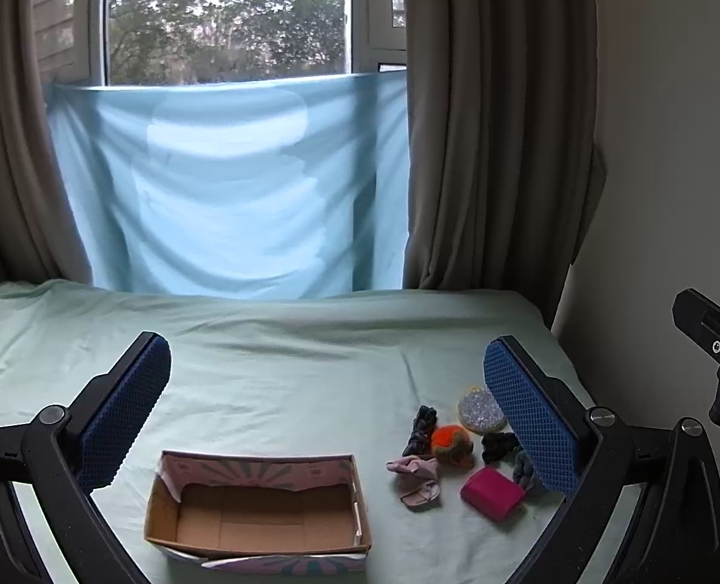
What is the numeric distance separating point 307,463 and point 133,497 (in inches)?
13.01

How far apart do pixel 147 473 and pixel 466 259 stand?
3.061ft

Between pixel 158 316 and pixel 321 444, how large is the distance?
59.1 cm

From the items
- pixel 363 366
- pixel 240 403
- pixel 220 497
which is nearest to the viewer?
pixel 220 497

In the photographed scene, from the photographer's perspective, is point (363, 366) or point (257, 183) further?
point (257, 183)

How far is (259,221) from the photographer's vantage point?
1118 millimetres

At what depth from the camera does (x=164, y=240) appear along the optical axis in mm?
1128

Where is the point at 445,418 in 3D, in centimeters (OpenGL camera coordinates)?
(17.6, -26.3, -72.1)

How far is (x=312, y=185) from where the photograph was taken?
107.5 centimetres

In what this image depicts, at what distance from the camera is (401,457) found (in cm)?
64.5

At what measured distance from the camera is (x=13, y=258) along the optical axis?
0.91 m

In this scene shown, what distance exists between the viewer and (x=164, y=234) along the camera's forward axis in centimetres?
111.5

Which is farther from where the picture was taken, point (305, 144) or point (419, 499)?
point (305, 144)

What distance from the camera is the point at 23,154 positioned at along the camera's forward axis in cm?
75.4

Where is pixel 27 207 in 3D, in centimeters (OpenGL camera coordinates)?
(-109.3, 23.2, -83.9)

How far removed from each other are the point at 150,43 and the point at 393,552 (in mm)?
1454

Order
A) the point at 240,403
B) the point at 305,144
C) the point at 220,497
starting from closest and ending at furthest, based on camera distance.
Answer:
the point at 220,497, the point at 240,403, the point at 305,144

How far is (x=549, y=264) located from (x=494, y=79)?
0.57m

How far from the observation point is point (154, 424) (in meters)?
0.64

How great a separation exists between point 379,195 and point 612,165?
70.2 centimetres

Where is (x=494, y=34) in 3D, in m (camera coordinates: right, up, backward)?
(0.360, 0.632, -0.732)

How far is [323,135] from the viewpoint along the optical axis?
1.00 m
